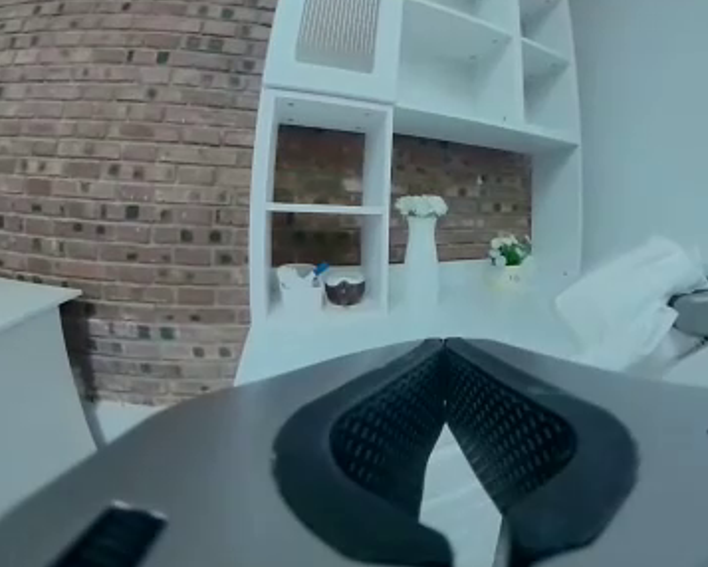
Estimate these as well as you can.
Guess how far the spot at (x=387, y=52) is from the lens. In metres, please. About 0.561 m
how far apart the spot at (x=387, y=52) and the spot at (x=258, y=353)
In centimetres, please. About 68.7 cm
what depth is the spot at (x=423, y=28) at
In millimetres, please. About 661 mm
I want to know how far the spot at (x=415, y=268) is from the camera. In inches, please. About 30.0 in
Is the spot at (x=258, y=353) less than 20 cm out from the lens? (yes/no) No
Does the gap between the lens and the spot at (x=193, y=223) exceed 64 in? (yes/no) No
